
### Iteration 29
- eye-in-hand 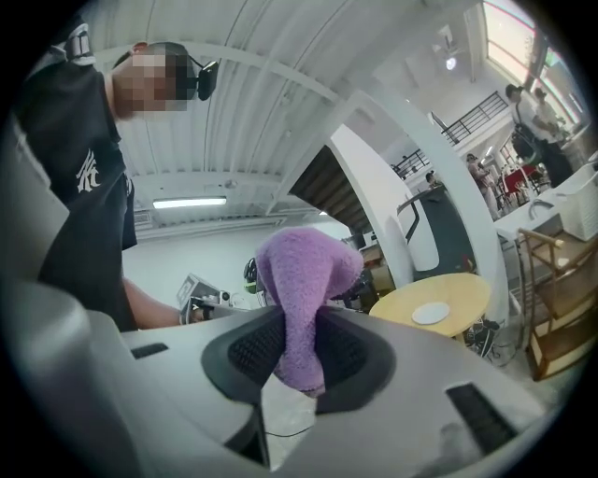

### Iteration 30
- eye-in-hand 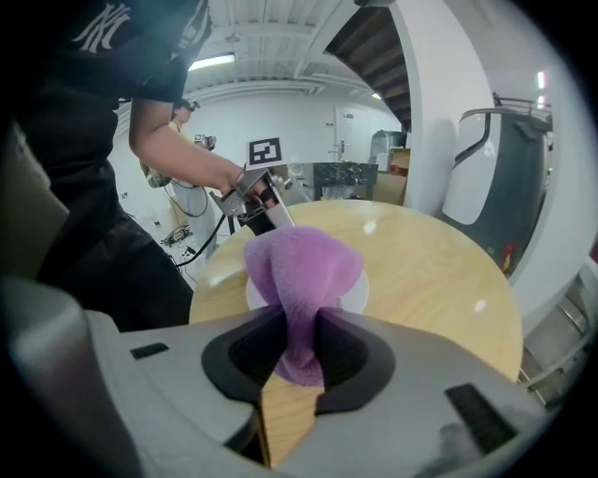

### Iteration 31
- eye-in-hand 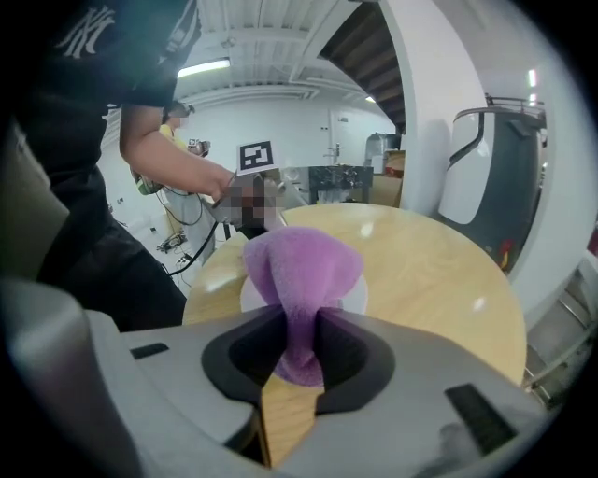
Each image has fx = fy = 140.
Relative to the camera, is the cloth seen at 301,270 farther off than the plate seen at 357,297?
No
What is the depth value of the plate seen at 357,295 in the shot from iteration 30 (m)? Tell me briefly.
Maybe 0.15 meters.
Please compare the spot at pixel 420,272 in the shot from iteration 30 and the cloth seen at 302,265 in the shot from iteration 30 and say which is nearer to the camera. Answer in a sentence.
That would be the cloth seen at 302,265 in the shot from iteration 30.
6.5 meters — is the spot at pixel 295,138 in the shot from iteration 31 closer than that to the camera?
Yes
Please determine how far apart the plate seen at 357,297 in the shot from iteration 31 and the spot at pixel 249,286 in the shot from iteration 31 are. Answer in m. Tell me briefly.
Somewhere around 0.13 meters.
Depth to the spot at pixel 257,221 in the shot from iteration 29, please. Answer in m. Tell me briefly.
3.36 meters or so.
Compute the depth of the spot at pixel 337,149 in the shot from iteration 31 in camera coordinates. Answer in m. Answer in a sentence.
The camera is 3.03 meters from the spot at pixel 337,149 in the shot from iteration 31.
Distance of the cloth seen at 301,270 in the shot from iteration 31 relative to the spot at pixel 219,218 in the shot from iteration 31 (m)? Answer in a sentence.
They're about 0.18 meters apart.
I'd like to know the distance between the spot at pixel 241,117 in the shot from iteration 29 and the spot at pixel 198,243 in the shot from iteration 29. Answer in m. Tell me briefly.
Estimated: 2.70 meters.
